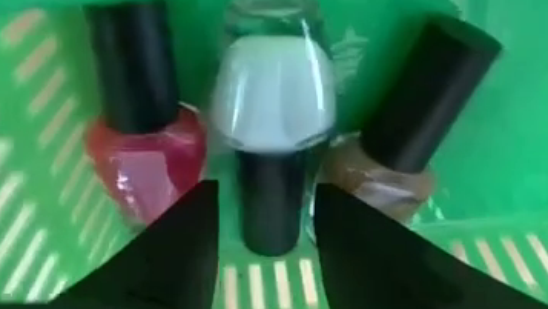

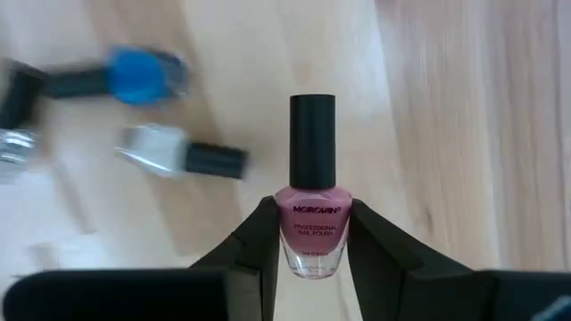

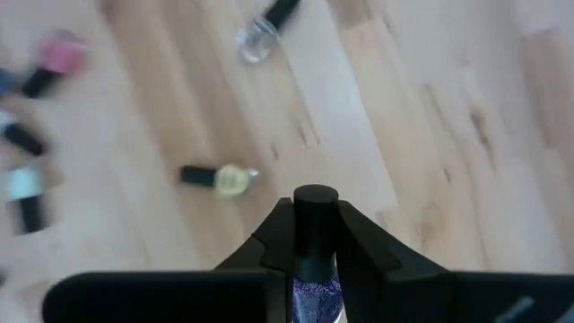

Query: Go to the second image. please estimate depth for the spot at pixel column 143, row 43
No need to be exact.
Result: 14 centimeters
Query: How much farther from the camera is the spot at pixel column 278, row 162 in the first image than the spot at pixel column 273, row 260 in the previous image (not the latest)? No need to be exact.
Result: 3 centimeters
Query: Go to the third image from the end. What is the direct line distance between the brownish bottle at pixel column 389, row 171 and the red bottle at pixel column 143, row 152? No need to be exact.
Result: 5 centimeters
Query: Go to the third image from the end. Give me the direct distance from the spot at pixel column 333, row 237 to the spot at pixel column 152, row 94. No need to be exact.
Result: 4 centimeters
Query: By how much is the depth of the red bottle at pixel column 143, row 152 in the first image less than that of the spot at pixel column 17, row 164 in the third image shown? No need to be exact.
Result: 15 centimeters
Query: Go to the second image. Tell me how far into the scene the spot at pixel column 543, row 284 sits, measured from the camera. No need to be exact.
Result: 4 centimeters
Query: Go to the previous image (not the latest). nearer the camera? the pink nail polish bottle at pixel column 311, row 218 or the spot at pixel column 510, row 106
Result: the pink nail polish bottle at pixel column 311, row 218
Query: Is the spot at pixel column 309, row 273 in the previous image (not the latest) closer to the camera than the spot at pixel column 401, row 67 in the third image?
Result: yes
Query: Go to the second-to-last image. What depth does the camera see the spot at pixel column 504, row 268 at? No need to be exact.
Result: 16 centimeters
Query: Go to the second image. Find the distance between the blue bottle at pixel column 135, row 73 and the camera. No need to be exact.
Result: 13 centimeters
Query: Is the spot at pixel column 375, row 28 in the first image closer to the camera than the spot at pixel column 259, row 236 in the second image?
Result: no
